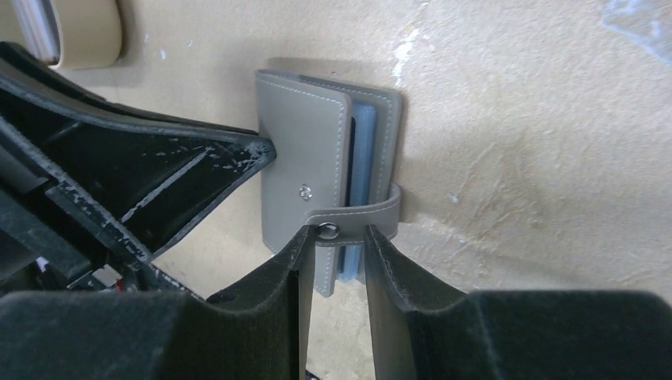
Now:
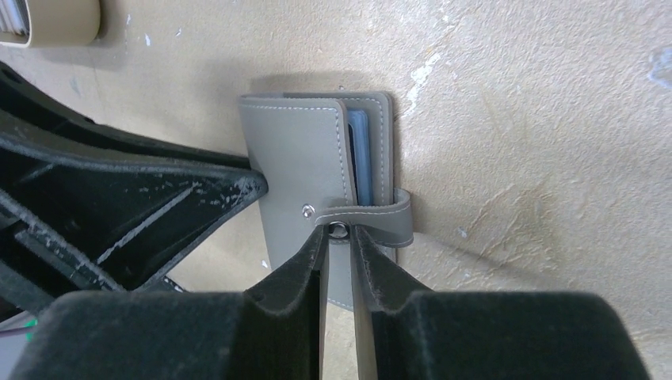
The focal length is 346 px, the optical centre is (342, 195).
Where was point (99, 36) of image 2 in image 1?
[120, 56]
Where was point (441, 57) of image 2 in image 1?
[419, 32]
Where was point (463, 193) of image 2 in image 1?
[450, 158]
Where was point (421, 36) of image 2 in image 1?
[400, 16]
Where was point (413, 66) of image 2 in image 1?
[395, 45]
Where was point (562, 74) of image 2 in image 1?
[525, 33]
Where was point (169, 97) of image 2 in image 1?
[183, 104]
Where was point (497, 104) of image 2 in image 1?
[471, 68]
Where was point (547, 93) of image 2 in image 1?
[514, 52]
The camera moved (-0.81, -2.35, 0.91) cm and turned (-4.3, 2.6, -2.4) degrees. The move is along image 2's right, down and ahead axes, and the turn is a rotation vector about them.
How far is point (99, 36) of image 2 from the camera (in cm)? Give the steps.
Same point in image 1: (120, 56)
Lens distortion: small
Corrected for the turn = (120, 56) rotated by (4.3, -2.6, 2.4) degrees = (96, 10)
Disparity in y = 10 - 36 = -26 px
Pixels from centre = 10 - 195 = -185 px
Depth = (focal length · move down - pixels from centre · move ahead) / disparity = (346 · (-2.35) - (-185) · 0.91) / (-26) = (-813.1 - (-168.35)) / (-26) = -644.75 / (-26) = 24.8 cm
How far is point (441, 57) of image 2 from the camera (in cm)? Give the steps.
Same point in image 1: (419, 32)
Lens distortion: small
Corrected for the turn = (419, 32) rotated by (4.3, -2.6, 2.4) degrees = (413, 4)
Disparity in y = 4 - 57 = -53 px
Pixels from centre = 4 - 195 = -191 px
Depth = (focal length · move down - pixels from centre · move ahead) / disparity = (346 · (-2.35) - (-191) · 0.91) / (-53) = (-813.1 - (-173.81)) / (-53) = -639.29 / (-53) = 12.1 cm
